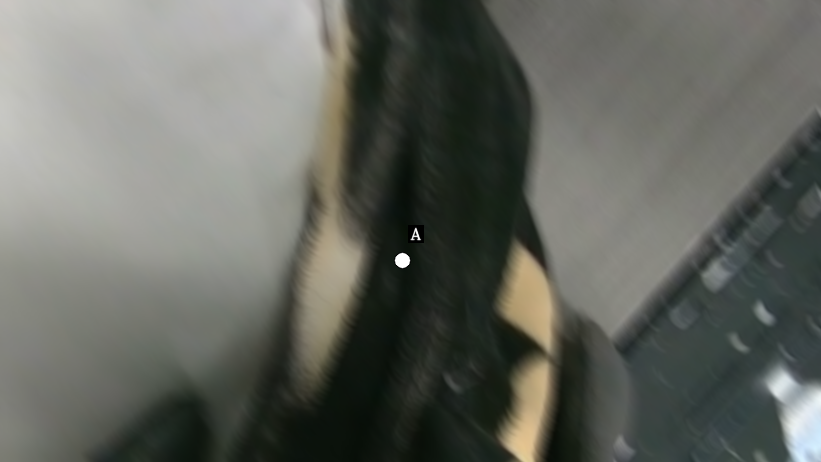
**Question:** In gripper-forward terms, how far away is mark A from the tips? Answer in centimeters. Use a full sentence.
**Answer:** The fingertips would come level with mark A after a forward move of 1.9 centimeters.

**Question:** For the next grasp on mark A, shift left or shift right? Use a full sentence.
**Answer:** From the hand's current position, mark A is to the right.

